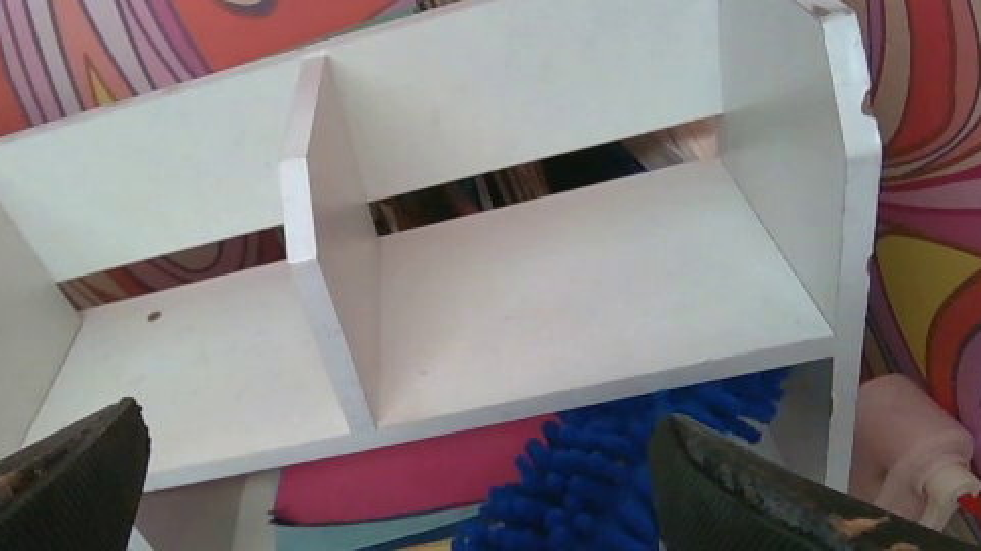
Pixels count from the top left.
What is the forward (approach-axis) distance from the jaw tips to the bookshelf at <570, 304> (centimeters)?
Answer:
16.0 cm or so.
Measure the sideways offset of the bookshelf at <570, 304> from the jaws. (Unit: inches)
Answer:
About 2.9 in right, I think.
